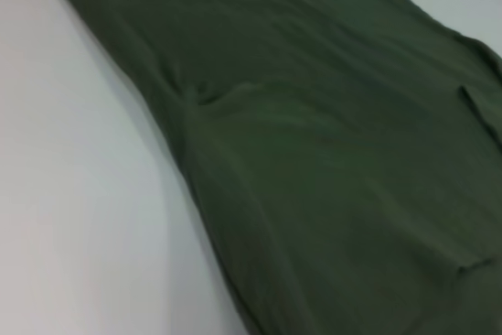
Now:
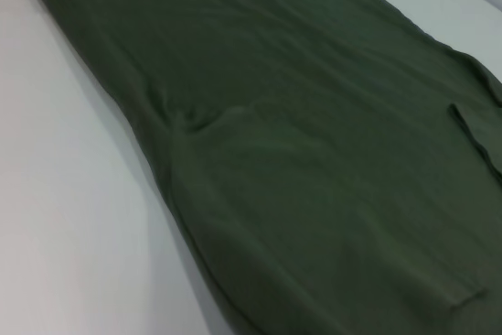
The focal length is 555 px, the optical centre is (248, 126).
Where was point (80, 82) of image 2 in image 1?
[95, 58]
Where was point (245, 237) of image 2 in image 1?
[256, 200]
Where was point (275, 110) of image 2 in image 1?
[285, 87]
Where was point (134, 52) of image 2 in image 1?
[147, 31]
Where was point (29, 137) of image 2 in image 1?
[47, 106]
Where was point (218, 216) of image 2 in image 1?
[229, 181]
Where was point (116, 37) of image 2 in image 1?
[129, 16]
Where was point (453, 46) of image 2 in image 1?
[462, 32]
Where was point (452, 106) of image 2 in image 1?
[461, 88]
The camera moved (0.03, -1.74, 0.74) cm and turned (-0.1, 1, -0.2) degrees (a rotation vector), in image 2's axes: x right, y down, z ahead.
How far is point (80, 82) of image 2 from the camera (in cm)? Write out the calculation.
Same point in image 1: (95, 58)
Lens distortion: small
Corrected for the turn = (95, 58) rotated by (0.1, -1, 0.2) degrees = (85, 56)
Shift in y = 56 - 82 = -26 px
Pixels from centre = 56 - 126 = -70 px
Depth = (focal length × move down - pixels from centre × move ahead) / shift = (555 × (-1.74) - (-70) × 0.74) / (-26) = (-965.7 - (-51.8)) / (-26) = -913.9 / (-26) = 35.1 cm
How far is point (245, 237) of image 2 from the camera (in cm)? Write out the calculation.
Same point in image 1: (256, 200)
Lens distortion: small
Corrected for the turn = (256, 200) rotated by (0.1, -1, 0.2) degrees = (246, 199)
Shift in y = 199 - 237 = -38 px
Pixels from centre = 199 - 126 = 73 px
Depth = (focal length × move down - pixels from centre × move ahead) / shift = (555 × (-1.74) - 73 × 0.74) / (-38) = (-965.7 - 54.02) / (-38) = -1019.72 / (-38) = 26.8 cm
